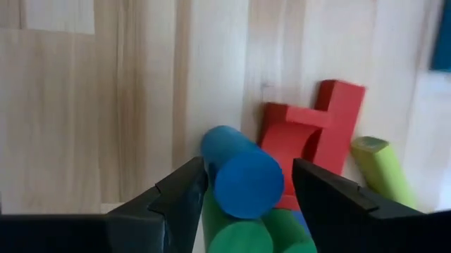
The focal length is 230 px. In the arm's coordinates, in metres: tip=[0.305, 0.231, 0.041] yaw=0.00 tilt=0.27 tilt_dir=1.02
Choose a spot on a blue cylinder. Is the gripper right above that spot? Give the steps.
Blue cylinder: pixel (244, 171)
Spot straight below the gripper: (251, 166)
Gap right in the picture: about -0.007 m
Gap up in the picture: about 0.003 m
Picture right, in the arm's axes = (cos(yaw), sin(yaw)) = (cos(0.00), sin(0.00)) = (1.000, 0.000)
Picture up, in the arm's axes = (-sin(yaw), cos(yaw)) = (0.000, 1.000)
Move = gap right * picture right + gap up * picture up = -0.007 * (1.000, 0.000) + 0.003 * (0.000, 1.000) = (-0.007, 0.003) m
Goal = tip + move = (0.305, 0.231) + (-0.007, 0.003) = (0.298, 0.234) m
Distance to move = sqrt((-0.007)^2 + 0.003^2) = 0.008 m
Lined up (within 0.02 m)? 0.008 < 0.02, so yes
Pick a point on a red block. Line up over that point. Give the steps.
Red block: pixel (307, 133)
Spot straight below the gripper: (251, 166)
Gap right in the picture: about 0.045 m
Gap up in the picture: about 0.010 m
Picture right, in the arm's axes = (cos(yaw), sin(yaw)) = (cos(0.00), sin(0.00)) = (1.000, 0.000)
Picture up, in the arm's axes = (-sin(yaw), cos(yaw)) = (0.000, 1.000)
Move = gap right * picture right + gap up * picture up = 0.045 * (1.000, 0.000) + 0.010 * (0.000, 1.000) = (0.045, 0.010) m
Goal = tip + move = (0.305, 0.231) + (0.045, 0.010) = (0.350, 0.241) m
Distance to move = sqrt(0.045^2 + 0.010^2) = 0.046 m
Lined up before moving (within 0.02 m)? 0.046 >= 0.02, so no
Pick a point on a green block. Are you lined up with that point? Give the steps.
Green block: pixel (234, 235)
Spot straight below the gripper: (251, 166)
Gap right in the picture: about -0.011 m
Gap up in the picture: about -0.024 m
Picture right, in the arm's axes = (cos(yaw), sin(yaw)) = (cos(0.00), sin(0.00)) = (1.000, 0.000)
Picture up, in the arm's axes = (-sin(yaw), cos(yaw)) = (0.000, 1.000)
Move = gap right * picture right + gap up * picture up = -0.011 * (1.000, 0.000) + (-0.024) * (0.000, 1.000) = (-0.011, -0.024) m
Goal = tip + move = (0.305, 0.231) + (-0.011, -0.024) = (0.294, 0.207) m
Distance to move = sqrt((-0.011)^2 + (-0.024)^2) = 0.026 m
Lined up (within 0.02 m)? 0.026 >= 0.02, so no
